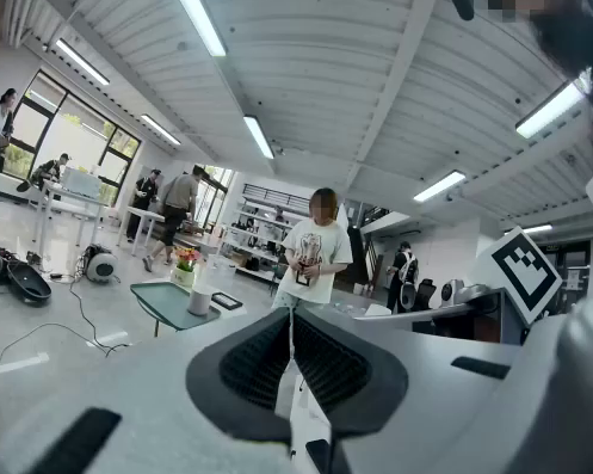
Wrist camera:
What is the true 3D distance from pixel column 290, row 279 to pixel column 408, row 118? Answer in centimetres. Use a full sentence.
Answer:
Pixel column 290, row 279 and pixel column 408, row 118 are 232.3 cm apart.
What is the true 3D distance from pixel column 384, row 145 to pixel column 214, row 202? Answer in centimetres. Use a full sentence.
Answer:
Pixel column 384, row 145 and pixel column 214, row 202 are 432.6 cm apart.
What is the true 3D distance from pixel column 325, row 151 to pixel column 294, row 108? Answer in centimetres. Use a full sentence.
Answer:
Pixel column 325, row 151 and pixel column 294, row 108 are 112.4 cm apart.
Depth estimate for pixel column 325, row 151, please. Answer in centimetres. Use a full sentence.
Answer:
Pixel column 325, row 151 sits 313.4 cm from the camera.
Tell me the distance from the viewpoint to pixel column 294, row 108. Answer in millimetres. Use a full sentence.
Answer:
Looking through the camera, pixel column 294, row 108 is about 2191 mm away.
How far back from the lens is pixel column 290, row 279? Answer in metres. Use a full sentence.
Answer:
From where the picture was taken, pixel column 290, row 279 is about 1.426 m away.
